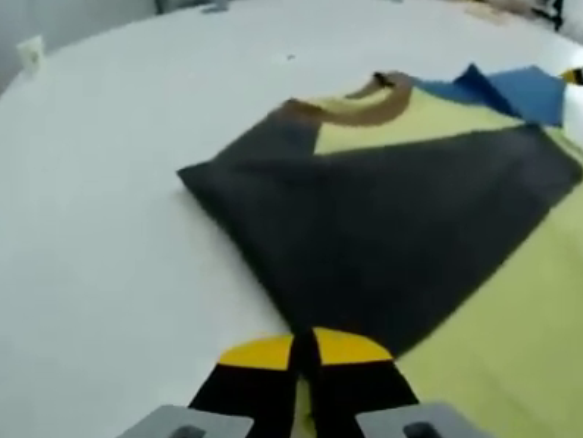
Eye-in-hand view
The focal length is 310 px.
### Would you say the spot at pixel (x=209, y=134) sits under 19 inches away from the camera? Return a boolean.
True

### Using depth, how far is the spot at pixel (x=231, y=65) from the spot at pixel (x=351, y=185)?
10.2 inches

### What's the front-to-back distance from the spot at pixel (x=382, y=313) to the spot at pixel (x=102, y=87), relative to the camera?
8.0 inches

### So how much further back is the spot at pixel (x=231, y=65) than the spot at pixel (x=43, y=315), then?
8.4 inches

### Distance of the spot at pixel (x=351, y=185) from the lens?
7.1 inches

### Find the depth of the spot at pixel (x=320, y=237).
6.1 inches

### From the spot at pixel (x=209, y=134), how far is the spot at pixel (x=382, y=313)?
7.4 inches

